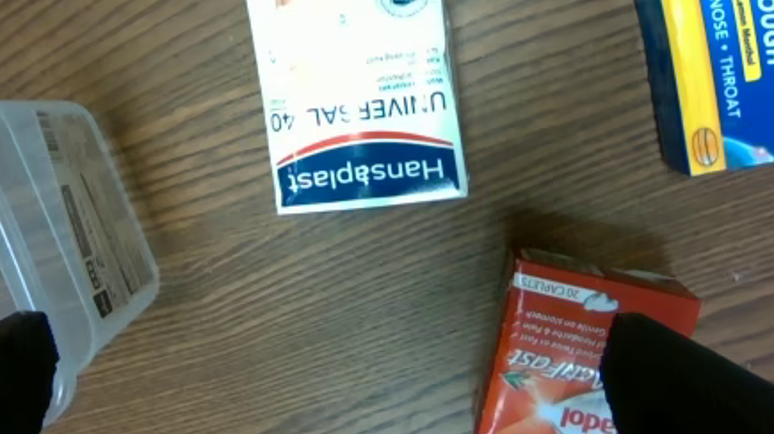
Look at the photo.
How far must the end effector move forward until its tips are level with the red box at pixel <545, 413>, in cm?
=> 9.5 centimetres
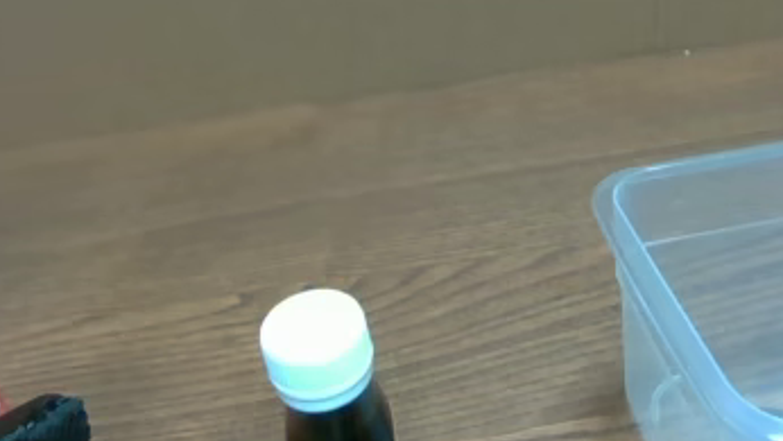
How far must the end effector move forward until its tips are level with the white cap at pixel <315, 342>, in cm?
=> 7.5 centimetres
